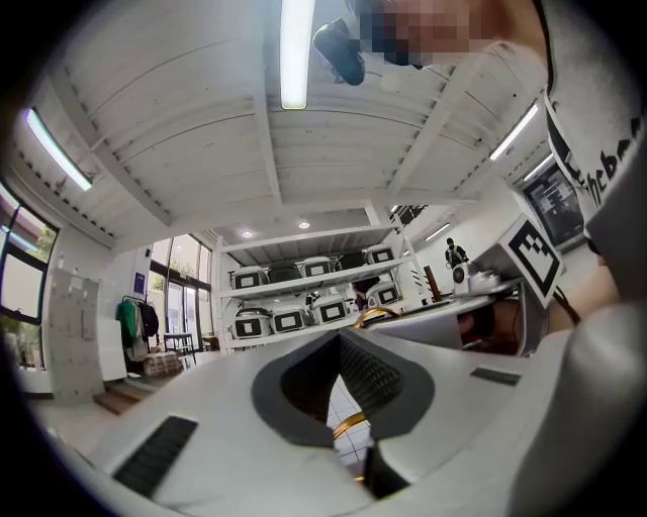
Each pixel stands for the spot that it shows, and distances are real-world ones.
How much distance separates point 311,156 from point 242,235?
474.6 cm

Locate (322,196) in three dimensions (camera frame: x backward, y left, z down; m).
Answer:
(-2.185, 0.125, -0.906)

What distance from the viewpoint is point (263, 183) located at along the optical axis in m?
1.781

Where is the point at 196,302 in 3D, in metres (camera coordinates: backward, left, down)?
(-3.673, 4.121, 1.400)

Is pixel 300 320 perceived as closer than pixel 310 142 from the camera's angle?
Yes

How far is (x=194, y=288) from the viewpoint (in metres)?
3.819

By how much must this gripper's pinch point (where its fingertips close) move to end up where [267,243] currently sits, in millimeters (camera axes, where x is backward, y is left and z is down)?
(-1211, 588, -172)

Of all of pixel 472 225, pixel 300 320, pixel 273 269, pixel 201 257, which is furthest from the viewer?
pixel 201 257

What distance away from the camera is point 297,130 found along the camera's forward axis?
1262 mm

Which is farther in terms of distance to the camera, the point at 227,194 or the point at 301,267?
the point at 227,194

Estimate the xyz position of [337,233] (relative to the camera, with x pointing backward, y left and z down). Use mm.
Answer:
(-1478, -57, -227)

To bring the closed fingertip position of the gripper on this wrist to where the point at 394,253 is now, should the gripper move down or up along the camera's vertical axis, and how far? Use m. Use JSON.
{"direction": "up", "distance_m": 0.085}

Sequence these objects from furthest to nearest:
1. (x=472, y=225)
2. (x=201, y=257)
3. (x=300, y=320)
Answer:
(x=201, y=257), (x=472, y=225), (x=300, y=320)

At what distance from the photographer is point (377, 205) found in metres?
2.260

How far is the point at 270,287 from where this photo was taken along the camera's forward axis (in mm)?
1185

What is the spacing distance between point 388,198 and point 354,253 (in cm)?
147.1

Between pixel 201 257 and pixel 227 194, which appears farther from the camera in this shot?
pixel 201 257

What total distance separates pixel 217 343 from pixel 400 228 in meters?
5.571

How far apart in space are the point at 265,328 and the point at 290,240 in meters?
0.799

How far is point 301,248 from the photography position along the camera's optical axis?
5.367ft

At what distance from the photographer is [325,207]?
2.222m

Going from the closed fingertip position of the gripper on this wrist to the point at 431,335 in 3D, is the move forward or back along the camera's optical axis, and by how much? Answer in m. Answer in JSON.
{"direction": "back", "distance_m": 0.021}

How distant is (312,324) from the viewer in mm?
1309

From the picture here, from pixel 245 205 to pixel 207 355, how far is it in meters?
3.998

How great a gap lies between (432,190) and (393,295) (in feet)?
8.295

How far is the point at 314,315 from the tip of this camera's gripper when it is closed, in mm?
1269

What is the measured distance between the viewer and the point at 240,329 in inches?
42.29
